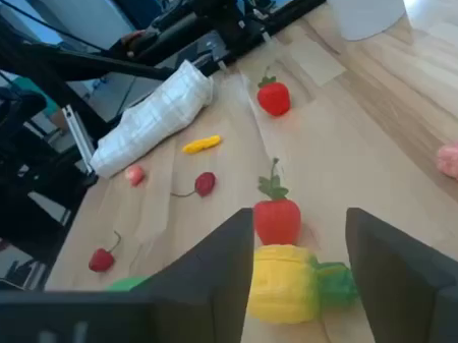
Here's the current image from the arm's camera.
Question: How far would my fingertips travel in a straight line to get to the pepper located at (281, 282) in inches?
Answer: 4.0 in

